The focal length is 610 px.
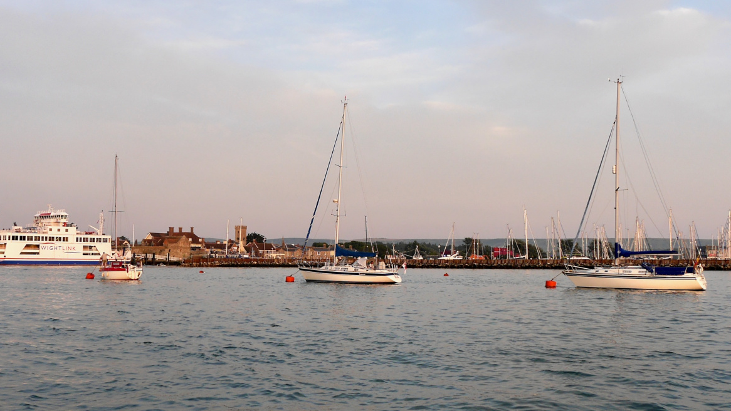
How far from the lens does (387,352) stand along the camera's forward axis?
20.3 m

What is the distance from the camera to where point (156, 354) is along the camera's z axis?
19215 mm

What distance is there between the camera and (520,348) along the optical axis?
70.0ft

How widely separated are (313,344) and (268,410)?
9194mm

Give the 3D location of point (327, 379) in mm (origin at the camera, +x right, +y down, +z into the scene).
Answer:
(-987, 4490, 15804)

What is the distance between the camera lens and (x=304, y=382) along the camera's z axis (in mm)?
15403

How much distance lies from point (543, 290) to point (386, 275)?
1459cm

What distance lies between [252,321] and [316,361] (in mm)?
11267

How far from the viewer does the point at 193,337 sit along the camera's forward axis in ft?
75.8

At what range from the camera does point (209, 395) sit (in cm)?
1395

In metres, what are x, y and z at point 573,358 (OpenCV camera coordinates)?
(6.54, 4.81, 19.63)

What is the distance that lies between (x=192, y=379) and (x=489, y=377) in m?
7.73

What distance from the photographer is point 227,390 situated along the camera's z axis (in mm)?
14487

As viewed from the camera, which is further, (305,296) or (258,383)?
(305,296)

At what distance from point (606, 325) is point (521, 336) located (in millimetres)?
6417

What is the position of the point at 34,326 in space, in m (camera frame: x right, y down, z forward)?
(-14.10, 5.15, 25.56)

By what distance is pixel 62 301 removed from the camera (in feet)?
126

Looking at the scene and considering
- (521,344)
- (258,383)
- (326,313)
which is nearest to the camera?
(258,383)

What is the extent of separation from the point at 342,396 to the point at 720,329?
20.9m

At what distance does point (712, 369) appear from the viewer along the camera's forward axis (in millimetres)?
17997

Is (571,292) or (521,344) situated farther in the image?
(571,292)

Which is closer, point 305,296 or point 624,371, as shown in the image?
point 624,371

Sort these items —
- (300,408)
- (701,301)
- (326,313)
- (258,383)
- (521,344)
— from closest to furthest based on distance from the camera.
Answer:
1. (300,408)
2. (258,383)
3. (521,344)
4. (326,313)
5. (701,301)
